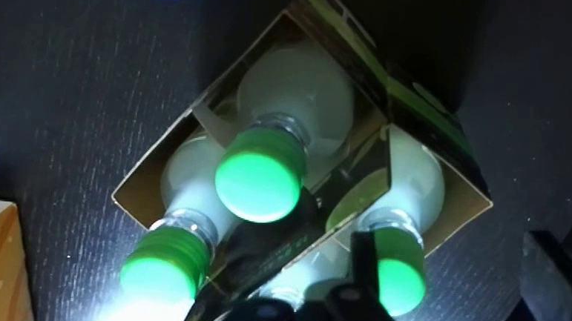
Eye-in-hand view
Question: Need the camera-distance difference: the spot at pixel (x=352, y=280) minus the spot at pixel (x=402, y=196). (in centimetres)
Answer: -7.0 cm.

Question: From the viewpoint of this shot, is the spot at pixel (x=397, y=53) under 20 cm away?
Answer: No.

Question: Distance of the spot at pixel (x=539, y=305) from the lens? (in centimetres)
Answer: 14.6 cm.

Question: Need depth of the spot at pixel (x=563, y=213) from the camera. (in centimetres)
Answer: 32.0 cm.

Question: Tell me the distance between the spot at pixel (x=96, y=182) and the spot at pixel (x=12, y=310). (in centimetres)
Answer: 11.1 cm.

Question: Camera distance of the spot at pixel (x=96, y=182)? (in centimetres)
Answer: 36.7 cm.

